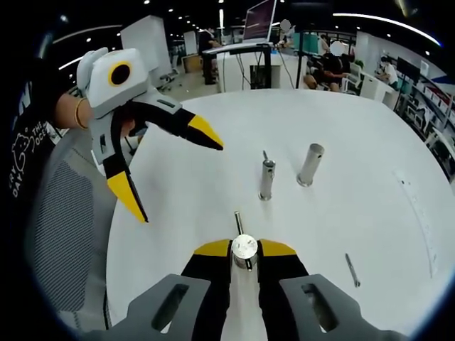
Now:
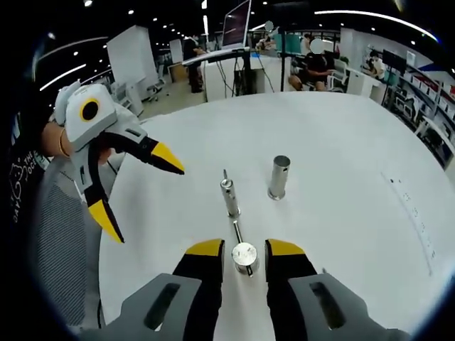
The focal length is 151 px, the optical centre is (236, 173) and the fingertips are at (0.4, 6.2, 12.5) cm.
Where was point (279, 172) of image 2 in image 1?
[312, 158]
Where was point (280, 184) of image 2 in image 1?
[310, 171]
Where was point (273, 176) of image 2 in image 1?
[306, 162]
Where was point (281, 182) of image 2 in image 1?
[311, 169]
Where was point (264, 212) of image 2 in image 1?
[293, 197]
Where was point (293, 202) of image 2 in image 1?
[319, 191]
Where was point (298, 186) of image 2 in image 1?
[323, 177]
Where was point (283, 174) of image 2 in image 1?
[317, 160]
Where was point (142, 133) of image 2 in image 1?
[176, 104]
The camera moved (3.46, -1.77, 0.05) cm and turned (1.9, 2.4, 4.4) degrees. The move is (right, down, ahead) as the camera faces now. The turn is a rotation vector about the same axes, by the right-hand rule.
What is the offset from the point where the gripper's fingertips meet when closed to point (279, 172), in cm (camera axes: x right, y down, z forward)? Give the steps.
Match in image 1: (312, 158)
Lens distortion: too large to triangulate
Estimated depth ≈ 16.9 cm
Right of the camera = (x - centre x) * depth / focal length = (279 - 236) * 16.9 / 151 = 4.8 cm
Down from the camera = (y - centre y) * depth / focal length = (172 - 173) * 16.9 / 151 = -0.1 cm
Offset = (right, down, depth) - fingertips = (4.8, -0.1, 16.9) - (0.4, 6.2, 12.5) = (4.4, -6.3, 4.4) cm
Between the fingers? no
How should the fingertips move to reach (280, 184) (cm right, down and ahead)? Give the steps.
Match in image 1: (310, 171)
Lens distortion: too large to triangulate
Estimated depth ≈ 18.3 cm
Right of the camera ≈ 5.5 cm
Down from the camera ≈ 1.3 cm
Offset = (right, down, depth) - fingertips = (5.5, 1.3, 18.3) - (0.4, 6.2, 12.5) = (5.1, -4.9, 5.8) cm
Between the fingers? no
